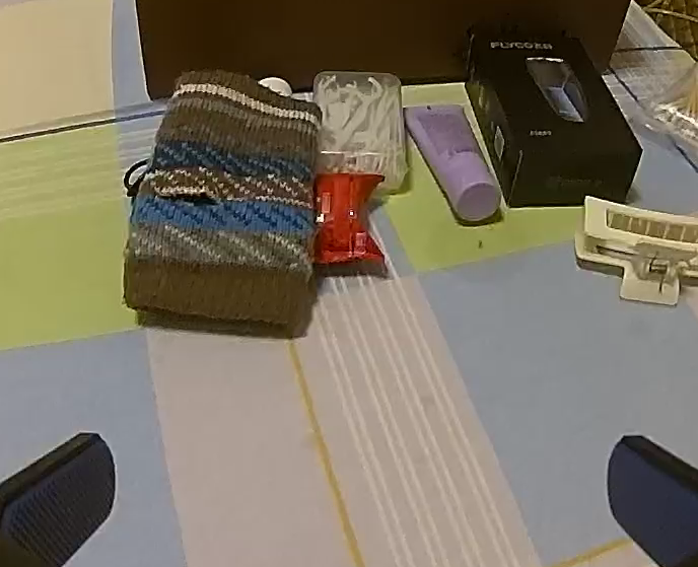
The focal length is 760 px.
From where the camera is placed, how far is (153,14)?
17.12 inches

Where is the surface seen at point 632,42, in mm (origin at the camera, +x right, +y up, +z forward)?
(235, 199, 576)

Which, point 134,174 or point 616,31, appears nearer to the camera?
point 134,174

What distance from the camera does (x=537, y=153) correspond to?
415 millimetres

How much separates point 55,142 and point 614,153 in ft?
1.15

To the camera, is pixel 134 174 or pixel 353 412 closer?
pixel 353 412

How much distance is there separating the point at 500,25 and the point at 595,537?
1.113 feet

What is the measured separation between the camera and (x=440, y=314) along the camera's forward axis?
392mm

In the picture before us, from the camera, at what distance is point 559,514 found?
32.3 cm

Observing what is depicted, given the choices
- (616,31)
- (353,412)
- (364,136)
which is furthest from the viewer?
(616,31)

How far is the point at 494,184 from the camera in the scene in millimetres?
417

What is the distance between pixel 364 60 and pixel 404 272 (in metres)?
0.17

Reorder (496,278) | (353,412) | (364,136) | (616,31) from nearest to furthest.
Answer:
(353,412) < (496,278) < (364,136) < (616,31)

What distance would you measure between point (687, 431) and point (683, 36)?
906mm

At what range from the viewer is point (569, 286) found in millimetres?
409

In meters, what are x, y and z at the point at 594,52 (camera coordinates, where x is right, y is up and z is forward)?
(0.181, 0.171, 0.523)

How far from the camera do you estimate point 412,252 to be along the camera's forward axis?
1.375 feet

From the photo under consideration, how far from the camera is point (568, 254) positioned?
424 mm

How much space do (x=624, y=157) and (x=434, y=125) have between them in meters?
0.12

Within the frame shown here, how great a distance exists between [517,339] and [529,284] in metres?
0.04

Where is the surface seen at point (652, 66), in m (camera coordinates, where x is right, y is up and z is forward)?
(0.244, 0.173, 0.557)

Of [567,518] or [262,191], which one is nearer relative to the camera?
[567,518]

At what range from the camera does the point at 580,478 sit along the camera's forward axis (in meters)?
0.34
